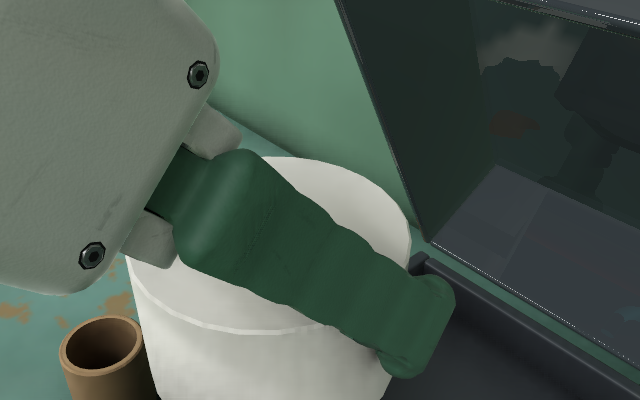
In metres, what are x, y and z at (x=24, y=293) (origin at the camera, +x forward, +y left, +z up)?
(0.464, 0.233, -0.074)

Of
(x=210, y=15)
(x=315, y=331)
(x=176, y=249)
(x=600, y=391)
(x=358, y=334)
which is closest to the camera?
(x=176, y=249)

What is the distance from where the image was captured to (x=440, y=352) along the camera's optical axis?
311 mm

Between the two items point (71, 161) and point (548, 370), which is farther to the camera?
point (548, 370)

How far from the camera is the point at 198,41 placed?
3.36 inches

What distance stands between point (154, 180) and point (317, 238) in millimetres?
47

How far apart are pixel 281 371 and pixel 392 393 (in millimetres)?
127

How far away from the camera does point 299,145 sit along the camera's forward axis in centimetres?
65.9

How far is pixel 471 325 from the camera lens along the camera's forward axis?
0.327m

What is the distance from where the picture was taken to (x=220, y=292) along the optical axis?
18.2cm

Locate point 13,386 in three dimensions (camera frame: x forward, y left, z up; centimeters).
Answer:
(39.1, 20.4, -12.4)

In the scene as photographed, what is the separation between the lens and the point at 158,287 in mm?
183

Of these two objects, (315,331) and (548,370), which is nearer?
(315,331)

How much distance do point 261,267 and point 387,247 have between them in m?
0.092

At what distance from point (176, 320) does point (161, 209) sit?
0.087 meters

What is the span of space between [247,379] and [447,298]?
0.067 metres

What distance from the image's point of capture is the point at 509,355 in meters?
0.310

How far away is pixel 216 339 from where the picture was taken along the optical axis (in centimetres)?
17.3

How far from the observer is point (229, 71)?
71.1cm

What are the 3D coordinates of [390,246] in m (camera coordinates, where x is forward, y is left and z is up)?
(0.202, -0.024, -0.016)

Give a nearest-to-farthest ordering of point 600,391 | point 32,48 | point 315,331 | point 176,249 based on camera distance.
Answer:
point 32,48
point 176,249
point 315,331
point 600,391

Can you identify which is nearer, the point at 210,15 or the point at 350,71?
the point at 350,71
